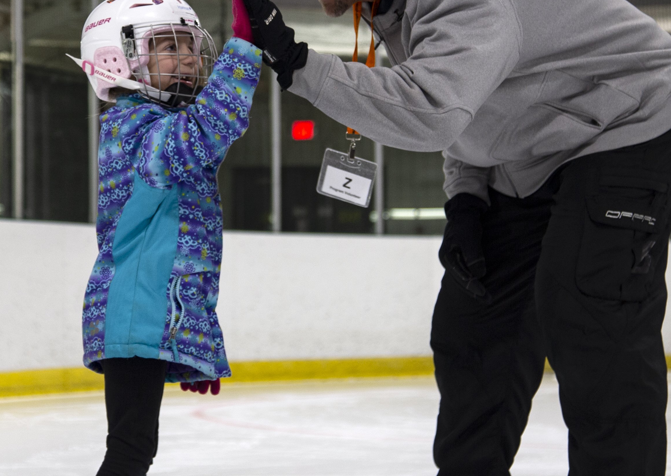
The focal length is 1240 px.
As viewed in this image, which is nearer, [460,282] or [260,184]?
[460,282]

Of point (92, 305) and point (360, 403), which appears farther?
point (360, 403)

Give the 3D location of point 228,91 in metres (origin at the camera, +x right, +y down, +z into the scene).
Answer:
(-0.18, -0.25, 2.12)

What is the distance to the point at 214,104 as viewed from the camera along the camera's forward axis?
2124mm

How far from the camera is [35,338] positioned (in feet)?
28.6

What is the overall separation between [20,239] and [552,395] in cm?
386

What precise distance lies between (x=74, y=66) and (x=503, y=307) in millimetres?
7079

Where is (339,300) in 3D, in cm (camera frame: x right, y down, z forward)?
(4, 54, 1078)

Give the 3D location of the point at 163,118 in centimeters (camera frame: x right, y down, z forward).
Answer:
(-30, -21, 220)

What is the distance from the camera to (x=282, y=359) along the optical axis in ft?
34.0

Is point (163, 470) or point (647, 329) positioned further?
point (163, 470)

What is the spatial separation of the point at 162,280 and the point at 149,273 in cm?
2

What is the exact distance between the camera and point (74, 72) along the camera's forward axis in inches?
361

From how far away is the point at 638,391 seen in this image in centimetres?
212

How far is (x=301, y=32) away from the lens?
1261 centimetres

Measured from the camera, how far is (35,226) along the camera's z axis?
346 inches

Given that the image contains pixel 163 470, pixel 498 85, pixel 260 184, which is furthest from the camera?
pixel 260 184

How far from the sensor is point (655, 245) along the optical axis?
7.18 ft

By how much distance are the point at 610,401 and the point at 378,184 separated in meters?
9.67

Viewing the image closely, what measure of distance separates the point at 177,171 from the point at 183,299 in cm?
22

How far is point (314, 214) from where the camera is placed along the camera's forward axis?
1116 centimetres

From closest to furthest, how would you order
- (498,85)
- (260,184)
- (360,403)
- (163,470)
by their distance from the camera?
(498,85)
(163,470)
(360,403)
(260,184)

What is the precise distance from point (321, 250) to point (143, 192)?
8527 mm
